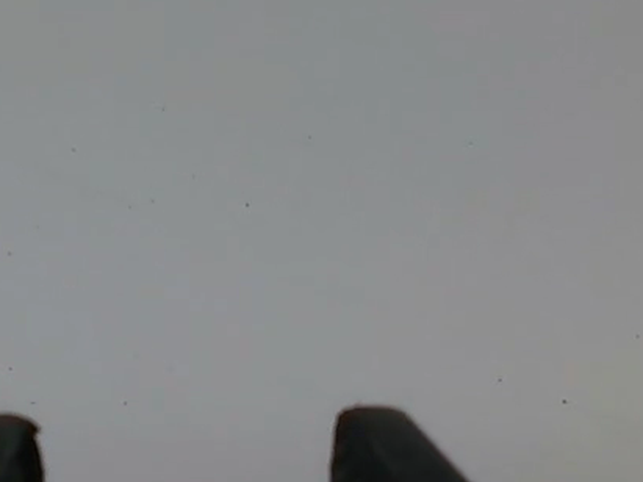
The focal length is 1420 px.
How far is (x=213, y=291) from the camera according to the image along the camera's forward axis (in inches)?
14.22

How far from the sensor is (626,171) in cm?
42.5

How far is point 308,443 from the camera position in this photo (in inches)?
12.84

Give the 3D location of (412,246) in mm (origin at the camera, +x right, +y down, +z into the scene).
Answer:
(24, 1, 385)

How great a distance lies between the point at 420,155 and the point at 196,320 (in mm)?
99

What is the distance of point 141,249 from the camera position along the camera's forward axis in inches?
14.55

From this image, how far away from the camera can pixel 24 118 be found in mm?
407

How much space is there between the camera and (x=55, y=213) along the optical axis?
376 mm

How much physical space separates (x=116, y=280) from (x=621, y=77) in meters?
0.190

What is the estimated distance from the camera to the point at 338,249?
380mm

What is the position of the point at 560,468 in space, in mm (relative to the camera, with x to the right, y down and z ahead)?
(53, 51, 332)

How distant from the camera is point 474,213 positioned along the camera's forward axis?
1.312ft

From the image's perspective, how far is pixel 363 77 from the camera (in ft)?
1.463

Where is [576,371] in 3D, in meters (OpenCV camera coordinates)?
(0.061, 0.031, 0.357)
